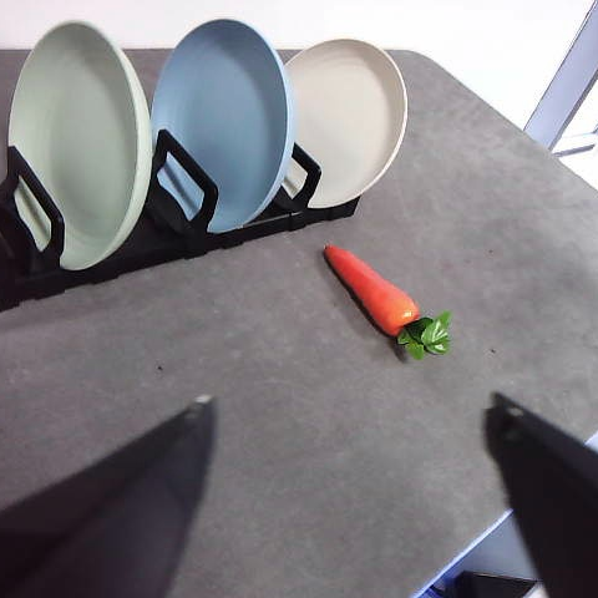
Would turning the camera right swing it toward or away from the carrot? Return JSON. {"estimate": "toward"}
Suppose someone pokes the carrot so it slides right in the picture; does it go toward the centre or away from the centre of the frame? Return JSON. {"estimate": "away from the centre"}
